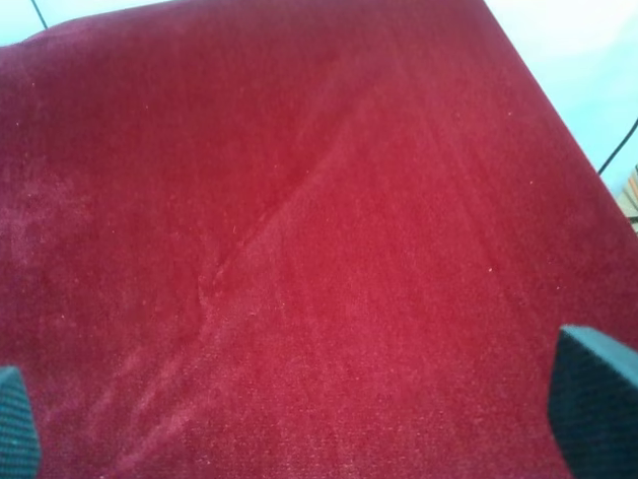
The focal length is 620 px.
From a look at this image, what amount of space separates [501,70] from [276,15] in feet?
0.72

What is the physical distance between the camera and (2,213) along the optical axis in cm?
47.8

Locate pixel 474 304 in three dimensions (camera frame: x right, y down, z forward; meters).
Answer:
(0.104, 0.044, 0.415)

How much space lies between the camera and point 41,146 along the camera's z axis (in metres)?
0.52

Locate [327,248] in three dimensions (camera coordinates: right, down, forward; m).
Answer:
(0.006, 0.006, 0.446)

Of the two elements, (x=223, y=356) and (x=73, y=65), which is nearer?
(x=223, y=356)

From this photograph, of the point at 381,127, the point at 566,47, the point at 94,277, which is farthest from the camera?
the point at 566,47

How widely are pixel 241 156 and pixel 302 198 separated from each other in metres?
0.07

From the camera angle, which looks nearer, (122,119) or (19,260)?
(19,260)

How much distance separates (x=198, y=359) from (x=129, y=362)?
0.145 feet

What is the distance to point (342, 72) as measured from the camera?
555 millimetres

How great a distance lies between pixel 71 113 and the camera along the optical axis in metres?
0.54

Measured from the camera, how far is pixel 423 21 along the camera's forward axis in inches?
23.22

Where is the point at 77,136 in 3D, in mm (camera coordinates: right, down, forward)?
(-199, -85, 523)

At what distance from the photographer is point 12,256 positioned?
17.88 inches

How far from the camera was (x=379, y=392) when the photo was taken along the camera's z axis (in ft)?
1.25

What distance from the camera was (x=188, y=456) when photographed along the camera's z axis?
0.36m

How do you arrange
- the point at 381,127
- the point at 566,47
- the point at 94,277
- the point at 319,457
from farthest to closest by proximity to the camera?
the point at 566,47 > the point at 381,127 > the point at 94,277 > the point at 319,457

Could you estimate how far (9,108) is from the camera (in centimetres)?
54.6

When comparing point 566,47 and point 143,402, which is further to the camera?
point 566,47

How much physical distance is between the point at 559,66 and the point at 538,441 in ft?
2.14

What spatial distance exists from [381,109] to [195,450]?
309 millimetres

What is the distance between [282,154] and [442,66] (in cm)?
17.0
